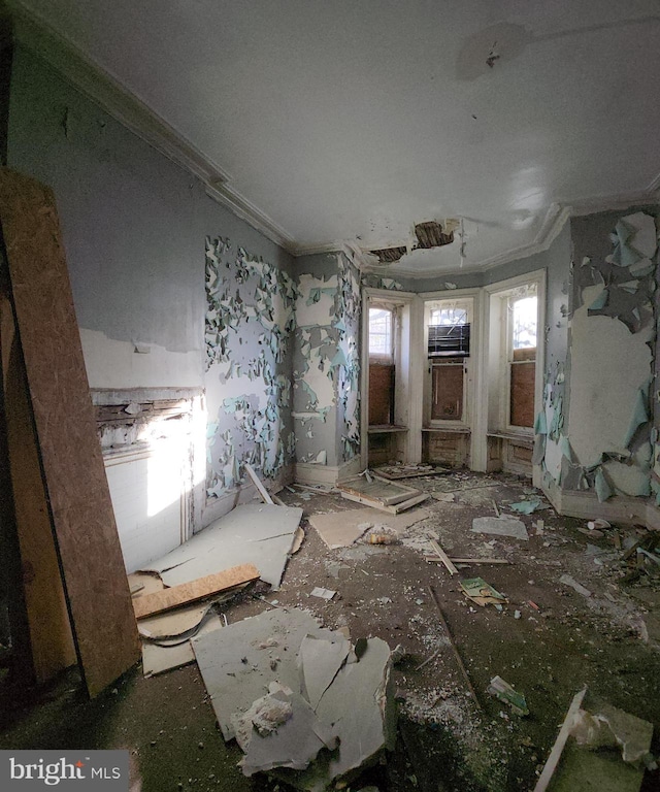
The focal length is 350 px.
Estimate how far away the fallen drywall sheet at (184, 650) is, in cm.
163.6
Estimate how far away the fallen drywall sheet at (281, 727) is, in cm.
117.9
